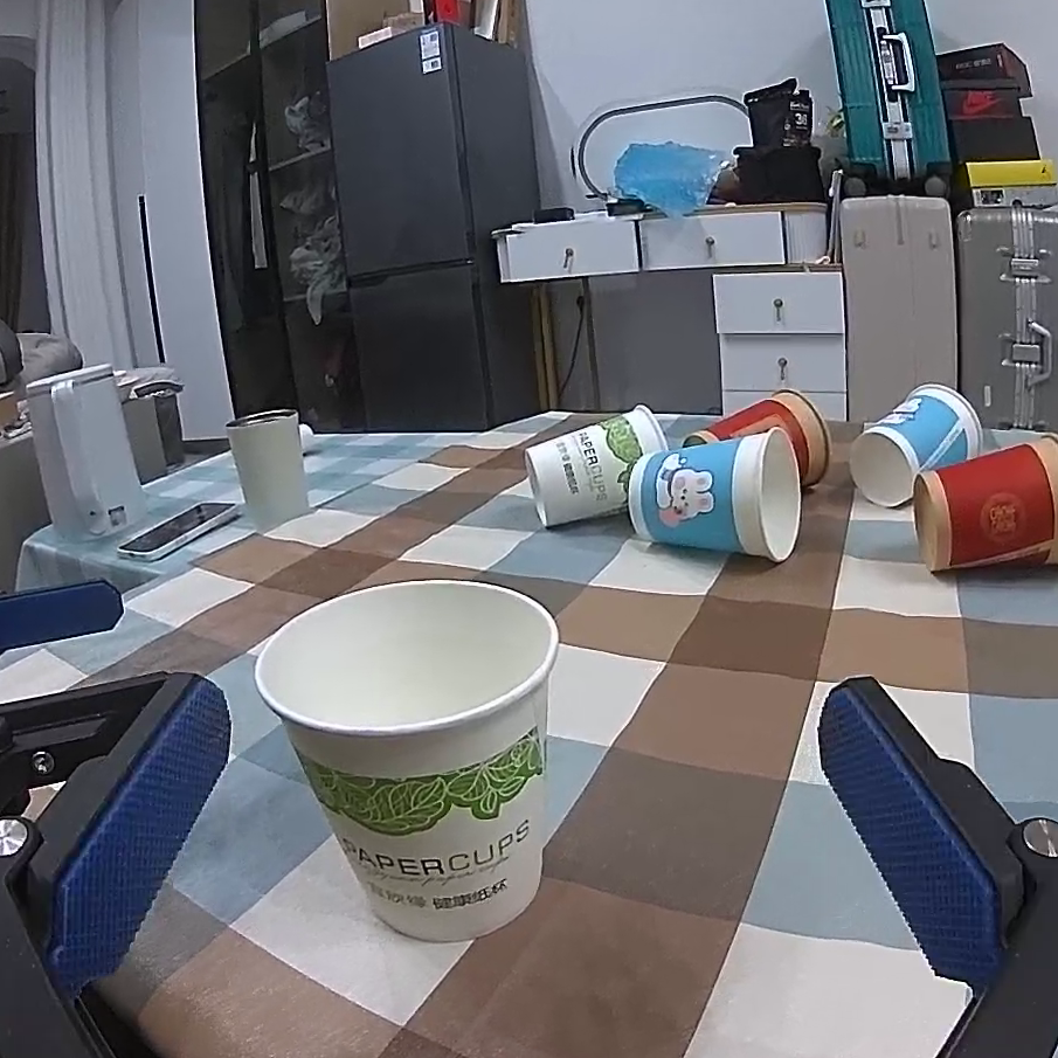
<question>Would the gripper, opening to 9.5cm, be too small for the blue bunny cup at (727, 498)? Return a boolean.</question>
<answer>False</answer>
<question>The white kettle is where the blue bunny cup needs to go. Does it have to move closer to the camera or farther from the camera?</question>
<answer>Farther</answer>
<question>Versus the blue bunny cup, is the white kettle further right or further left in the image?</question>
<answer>Left</answer>
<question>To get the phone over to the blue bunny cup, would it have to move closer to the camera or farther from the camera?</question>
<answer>Closer</answer>
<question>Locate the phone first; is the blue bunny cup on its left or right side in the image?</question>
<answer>Right</answer>
